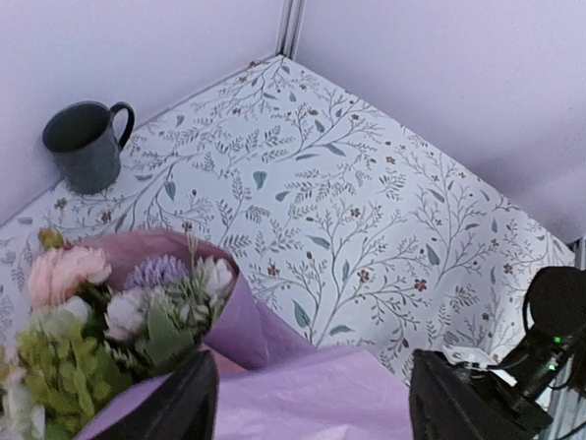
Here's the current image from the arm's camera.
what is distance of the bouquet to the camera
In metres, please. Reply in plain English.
As far as I can tell, the bouquet is 0.212 m from the camera.
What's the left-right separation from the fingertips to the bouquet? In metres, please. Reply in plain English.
Measured left/right from the fingertips, the bouquet sits 0.160 m left.
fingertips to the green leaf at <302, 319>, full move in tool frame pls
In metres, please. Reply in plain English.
The fingertips will meet the green leaf at <302, 319> after a gripper-frame move of 0.011 m left, 0.174 m down and 0.191 m forward.
